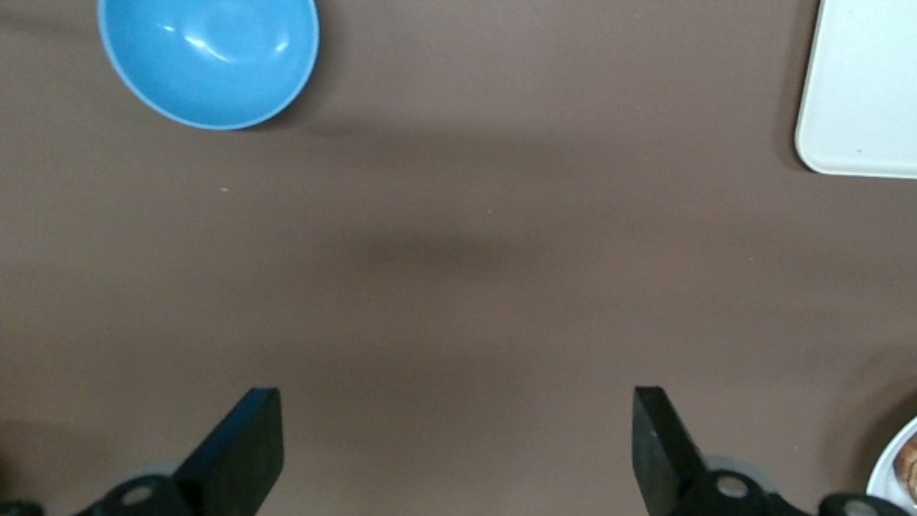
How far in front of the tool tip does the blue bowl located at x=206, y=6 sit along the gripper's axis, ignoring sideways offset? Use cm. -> 26.0
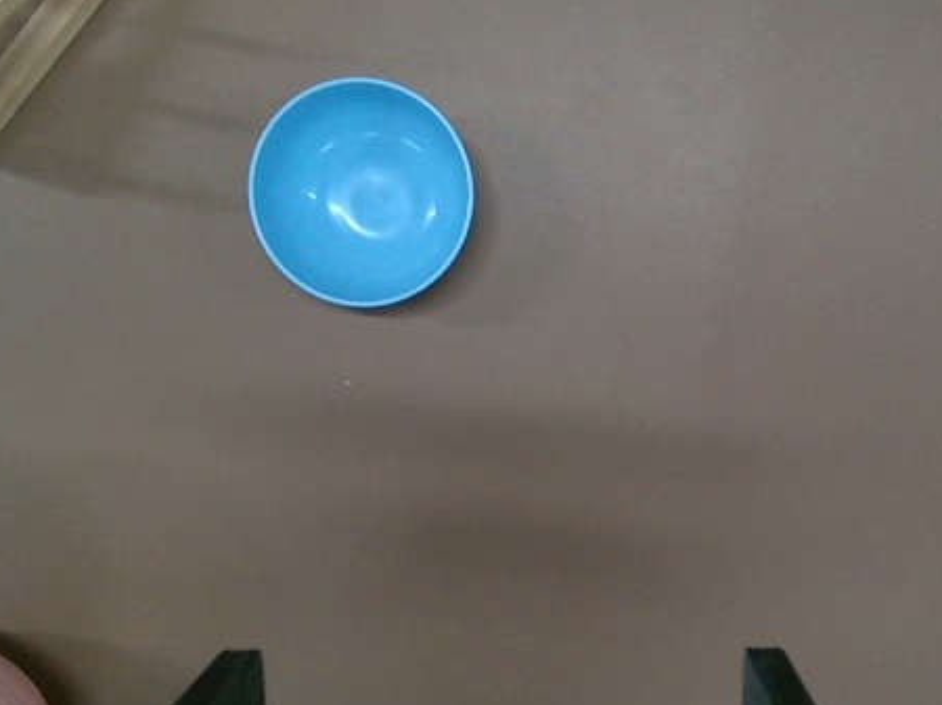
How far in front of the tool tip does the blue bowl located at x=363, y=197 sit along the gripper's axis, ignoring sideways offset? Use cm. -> 36.9
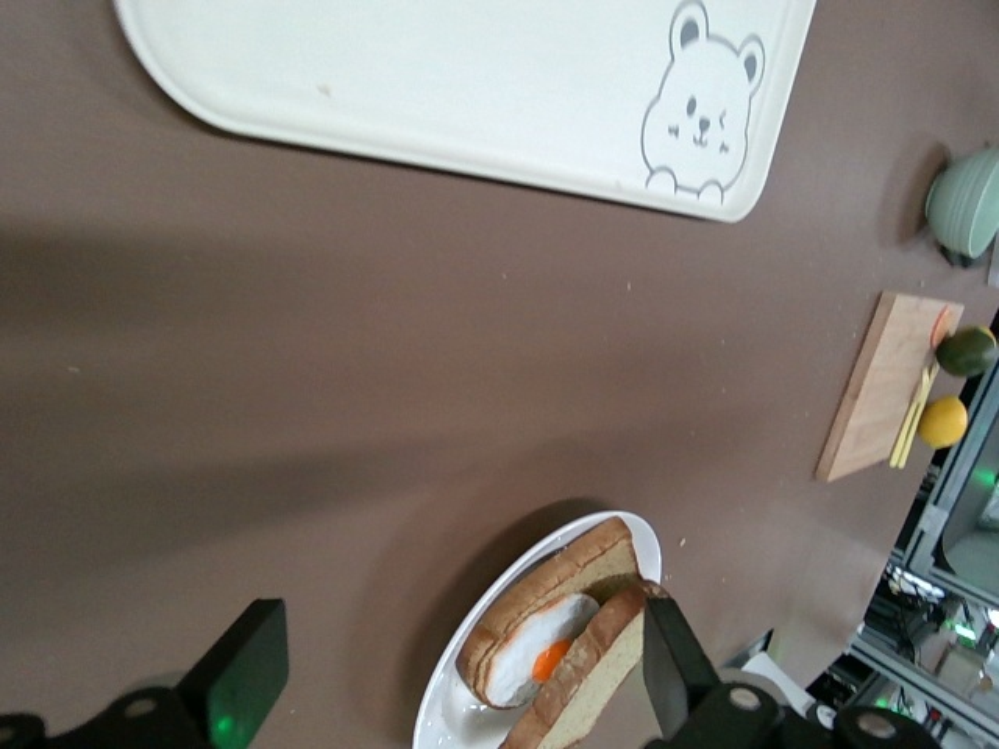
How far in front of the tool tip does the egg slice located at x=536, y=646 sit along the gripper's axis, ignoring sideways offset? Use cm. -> 20.2
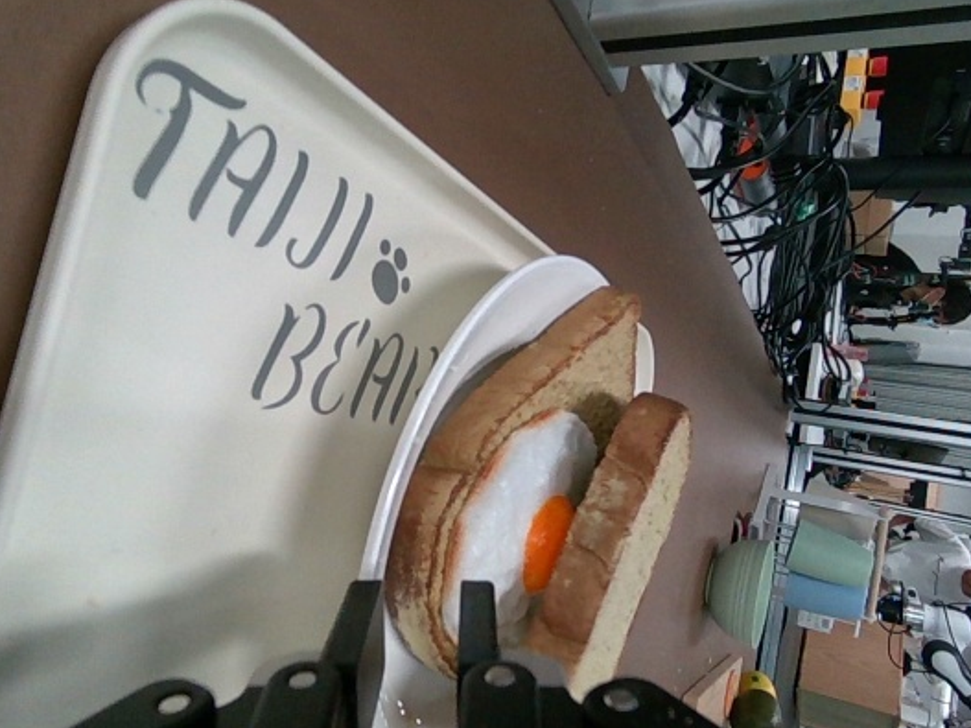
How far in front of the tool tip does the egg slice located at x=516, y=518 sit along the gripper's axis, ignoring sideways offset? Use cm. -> 7.8
